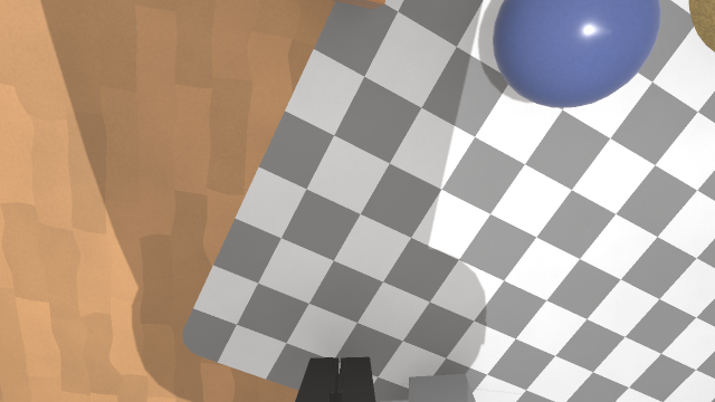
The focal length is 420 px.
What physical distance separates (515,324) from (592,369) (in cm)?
4.6

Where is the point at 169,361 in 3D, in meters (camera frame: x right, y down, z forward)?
(-0.077, 0.066, 0.174)

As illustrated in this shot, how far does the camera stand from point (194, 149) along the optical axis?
0.463ft

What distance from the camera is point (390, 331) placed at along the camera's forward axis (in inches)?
6.83

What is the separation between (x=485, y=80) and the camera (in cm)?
13.8

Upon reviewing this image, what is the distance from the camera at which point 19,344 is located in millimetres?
167

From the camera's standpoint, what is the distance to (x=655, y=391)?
195mm

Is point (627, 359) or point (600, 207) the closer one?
point (600, 207)

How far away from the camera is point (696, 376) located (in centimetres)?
19.3

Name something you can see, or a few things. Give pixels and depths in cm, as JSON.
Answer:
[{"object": "ball", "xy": [573, 47], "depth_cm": 9.9}]

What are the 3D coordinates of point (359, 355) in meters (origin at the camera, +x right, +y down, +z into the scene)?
(0.001, 0.065, 0.177)

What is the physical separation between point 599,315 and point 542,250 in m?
0.04

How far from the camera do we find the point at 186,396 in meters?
0.18

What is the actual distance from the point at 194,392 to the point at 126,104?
0.398ft

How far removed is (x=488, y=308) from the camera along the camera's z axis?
172mm

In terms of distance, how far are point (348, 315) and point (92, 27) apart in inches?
5.13
